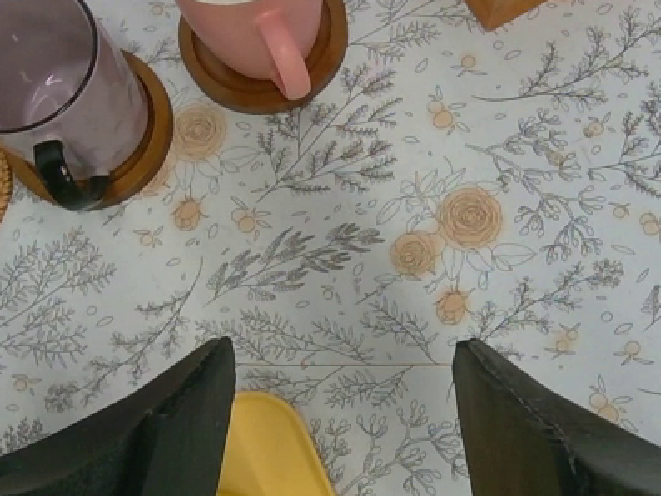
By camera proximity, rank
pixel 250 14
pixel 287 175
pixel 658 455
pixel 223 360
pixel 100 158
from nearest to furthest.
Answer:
pixel 658 455
pixel 223 360
pixel 250 14
pixel 100 158
pixel 287 175

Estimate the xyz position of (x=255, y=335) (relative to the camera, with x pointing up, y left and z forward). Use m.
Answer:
(-0.053, 0.045, 0.391)

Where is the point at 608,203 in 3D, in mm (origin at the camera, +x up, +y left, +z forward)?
(27, -167, 389)

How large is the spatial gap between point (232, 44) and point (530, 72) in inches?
7.37

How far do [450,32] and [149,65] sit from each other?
19.8 centimetres

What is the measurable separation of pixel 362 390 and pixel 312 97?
7.31 inches

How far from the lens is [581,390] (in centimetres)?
36.6

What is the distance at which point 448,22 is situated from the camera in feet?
1.393

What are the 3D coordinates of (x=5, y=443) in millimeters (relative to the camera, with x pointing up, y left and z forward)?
(-118, 196, 391)

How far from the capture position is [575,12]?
1.372 ft

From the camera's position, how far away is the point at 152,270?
40.6 cm

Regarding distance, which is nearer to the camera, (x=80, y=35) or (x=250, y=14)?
(x=250, y=14)

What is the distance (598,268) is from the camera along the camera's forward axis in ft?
1.249

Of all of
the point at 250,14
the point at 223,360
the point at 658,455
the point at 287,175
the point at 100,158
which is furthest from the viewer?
the point at 287,175

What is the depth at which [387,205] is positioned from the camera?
40.1 centimetres

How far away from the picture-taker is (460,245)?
39.2 centimetres

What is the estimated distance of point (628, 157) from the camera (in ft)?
1.292

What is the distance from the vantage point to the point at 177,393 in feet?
0.353

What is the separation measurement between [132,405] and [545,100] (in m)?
0.365

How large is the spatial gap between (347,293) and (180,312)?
102mm

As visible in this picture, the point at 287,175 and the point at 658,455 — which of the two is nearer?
the point at 658,455

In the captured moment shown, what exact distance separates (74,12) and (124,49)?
3.17 inches

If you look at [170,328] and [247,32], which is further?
[170,328]
